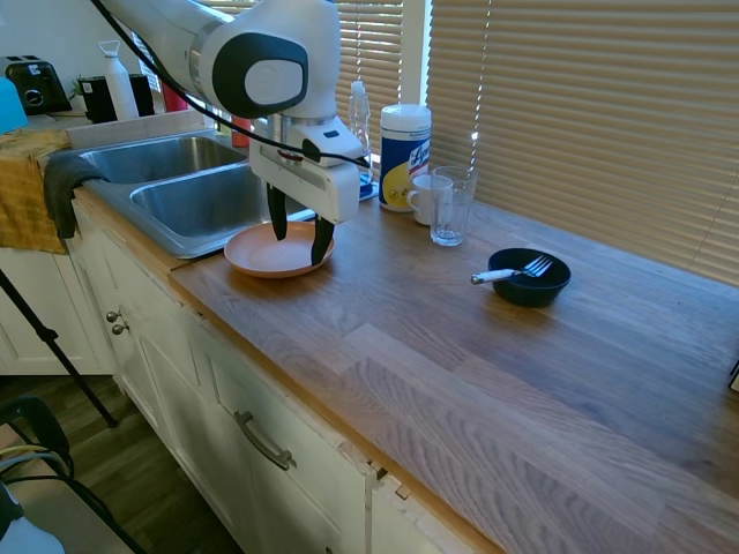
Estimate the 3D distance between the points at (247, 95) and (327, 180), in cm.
14.4
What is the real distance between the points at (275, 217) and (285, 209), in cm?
2.0
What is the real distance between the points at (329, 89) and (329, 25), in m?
0.067
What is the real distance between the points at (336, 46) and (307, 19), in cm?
4.7
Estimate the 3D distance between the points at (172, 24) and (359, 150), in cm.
23.9
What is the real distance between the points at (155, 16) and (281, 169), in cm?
21.9
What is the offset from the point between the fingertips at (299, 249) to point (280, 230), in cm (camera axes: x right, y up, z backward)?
-3.1, 3.1, -0.5
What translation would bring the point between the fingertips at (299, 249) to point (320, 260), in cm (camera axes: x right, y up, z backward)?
3.5, -1.7, 3.0
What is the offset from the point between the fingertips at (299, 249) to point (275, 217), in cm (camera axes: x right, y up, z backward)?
-3.6, 4.9, 0.6
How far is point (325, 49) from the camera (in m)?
0.501
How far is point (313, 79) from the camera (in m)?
0.512
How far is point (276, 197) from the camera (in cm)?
67.0
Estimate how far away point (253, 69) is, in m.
0.445
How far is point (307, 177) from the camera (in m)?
0.593
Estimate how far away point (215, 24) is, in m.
0.449
